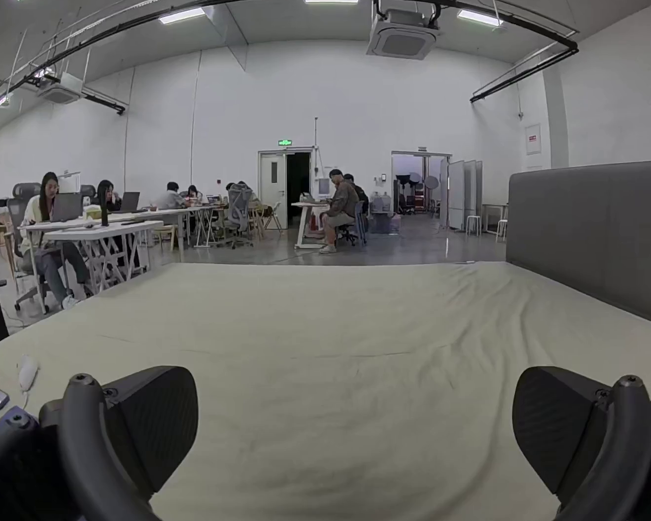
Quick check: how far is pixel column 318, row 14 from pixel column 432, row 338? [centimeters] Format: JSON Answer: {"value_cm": 733.0}
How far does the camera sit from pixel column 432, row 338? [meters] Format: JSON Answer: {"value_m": 0.679}
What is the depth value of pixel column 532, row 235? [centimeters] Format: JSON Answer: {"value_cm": 112.6}
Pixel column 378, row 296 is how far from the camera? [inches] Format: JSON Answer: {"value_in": 39.5}
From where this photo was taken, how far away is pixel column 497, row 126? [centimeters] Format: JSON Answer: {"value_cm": 647.5}
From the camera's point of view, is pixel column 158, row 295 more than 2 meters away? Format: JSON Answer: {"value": false}
